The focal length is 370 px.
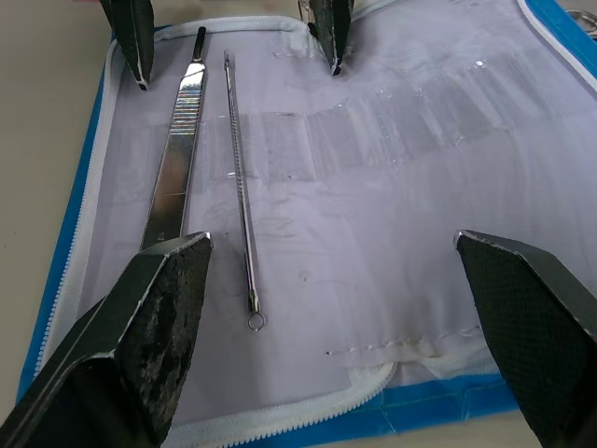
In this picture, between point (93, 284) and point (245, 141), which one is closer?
point (93, 284)

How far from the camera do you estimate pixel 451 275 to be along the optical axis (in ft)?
0.337

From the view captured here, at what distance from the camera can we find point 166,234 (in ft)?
0.364

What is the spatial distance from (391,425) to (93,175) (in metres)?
0.116

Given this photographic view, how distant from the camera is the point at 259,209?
0.116 m

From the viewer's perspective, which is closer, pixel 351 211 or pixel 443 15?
pixel 351 211

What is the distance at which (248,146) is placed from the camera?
130 mm

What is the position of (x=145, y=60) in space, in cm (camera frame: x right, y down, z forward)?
(-6.0, -6.3, 14.3)

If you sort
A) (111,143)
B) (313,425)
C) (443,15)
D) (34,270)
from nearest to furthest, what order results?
(313,425) → (34,270) → (111,143) → (443,15)

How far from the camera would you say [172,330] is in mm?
71

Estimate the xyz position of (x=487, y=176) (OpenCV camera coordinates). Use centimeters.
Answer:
(6.0, -1.4, 11.7)

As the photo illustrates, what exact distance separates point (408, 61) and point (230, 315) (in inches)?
4.71

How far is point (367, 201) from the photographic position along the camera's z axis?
117mm

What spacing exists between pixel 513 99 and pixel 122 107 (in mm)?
143

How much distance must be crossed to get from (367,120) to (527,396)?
0.098 metres

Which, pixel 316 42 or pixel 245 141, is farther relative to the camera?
pixel 316 42

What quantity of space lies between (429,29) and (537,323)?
5.26 inches

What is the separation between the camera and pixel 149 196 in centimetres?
11.9

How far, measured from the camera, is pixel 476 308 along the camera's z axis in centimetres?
9.4

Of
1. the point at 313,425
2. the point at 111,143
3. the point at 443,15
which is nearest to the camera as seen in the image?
the point at 313,425

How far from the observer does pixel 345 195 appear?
119 millimetres

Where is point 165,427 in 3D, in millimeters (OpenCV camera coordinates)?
(-25, 38, 67)

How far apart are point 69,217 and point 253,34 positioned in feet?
0.365
